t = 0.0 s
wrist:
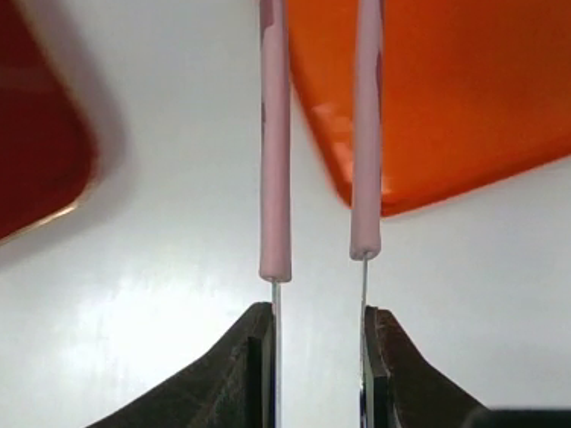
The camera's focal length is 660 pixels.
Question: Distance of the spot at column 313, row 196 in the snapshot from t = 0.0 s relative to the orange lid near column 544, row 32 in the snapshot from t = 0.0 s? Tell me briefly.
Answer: About 130 millimetres, straight-line.

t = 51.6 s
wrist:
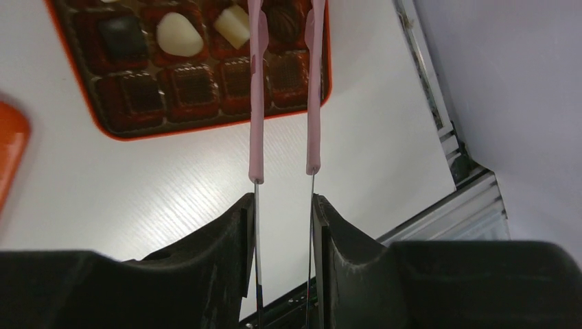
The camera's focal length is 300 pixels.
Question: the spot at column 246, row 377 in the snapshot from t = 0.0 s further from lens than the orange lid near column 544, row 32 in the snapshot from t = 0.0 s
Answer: nope

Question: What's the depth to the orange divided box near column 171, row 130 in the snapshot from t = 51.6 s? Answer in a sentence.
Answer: The orange divided box near column 171, row 130 in the snapshot from t = 51.6 s sits about 230 millimetres away.

